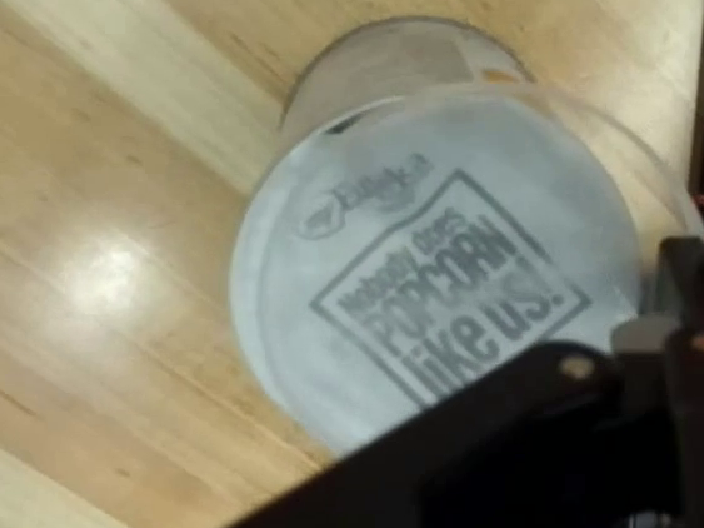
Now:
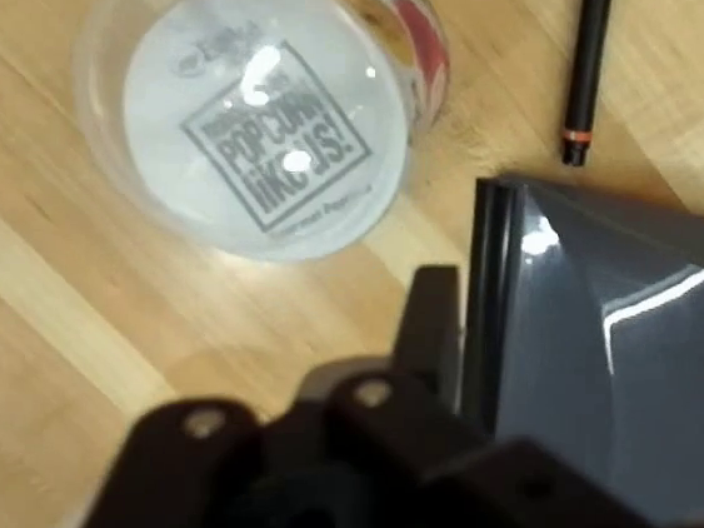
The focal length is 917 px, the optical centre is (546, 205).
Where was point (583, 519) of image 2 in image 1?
on the gripper
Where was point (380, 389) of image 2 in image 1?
on the gripper
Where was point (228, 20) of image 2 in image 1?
[383, 149]
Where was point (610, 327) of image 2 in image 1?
out of view
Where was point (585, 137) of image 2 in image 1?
out of view
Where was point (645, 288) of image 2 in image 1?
out of view
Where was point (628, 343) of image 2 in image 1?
out of view
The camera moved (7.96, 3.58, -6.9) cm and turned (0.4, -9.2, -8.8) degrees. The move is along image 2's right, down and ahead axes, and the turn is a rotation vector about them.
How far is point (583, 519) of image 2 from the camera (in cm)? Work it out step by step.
In image 1: it moves with the camera, so can't triangulate
Depth by eye ≈ 8.5 cm
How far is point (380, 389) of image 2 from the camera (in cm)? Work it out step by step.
In image 1: it moves with the camera, so can't triangulate
Depth by eye ≈ 11.3 cm
